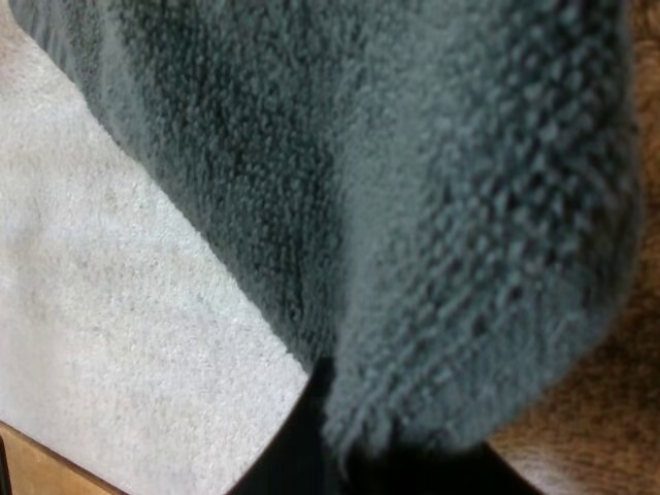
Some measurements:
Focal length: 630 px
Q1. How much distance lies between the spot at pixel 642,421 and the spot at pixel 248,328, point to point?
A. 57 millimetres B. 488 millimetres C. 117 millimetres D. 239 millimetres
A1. C

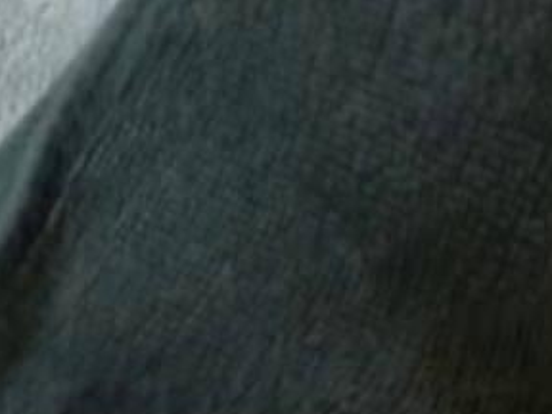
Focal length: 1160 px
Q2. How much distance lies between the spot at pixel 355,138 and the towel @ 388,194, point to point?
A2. 8 millimetres

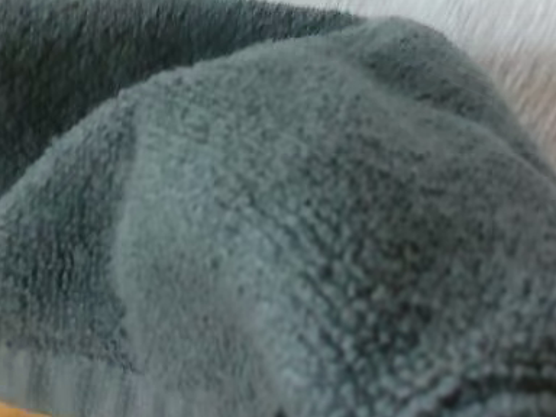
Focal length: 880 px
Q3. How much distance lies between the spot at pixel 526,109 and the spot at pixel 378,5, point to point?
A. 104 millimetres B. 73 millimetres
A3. A

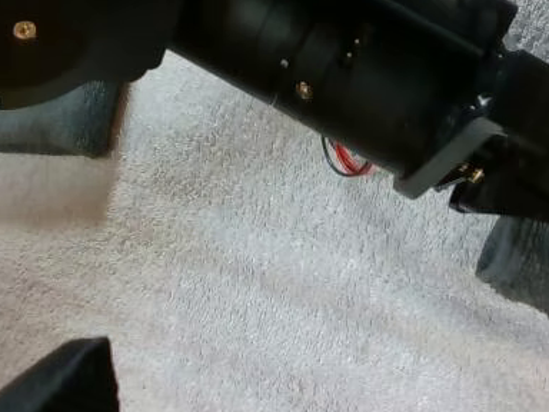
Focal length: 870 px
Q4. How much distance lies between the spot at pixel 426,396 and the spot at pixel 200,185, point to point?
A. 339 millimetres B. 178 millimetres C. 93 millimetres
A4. B

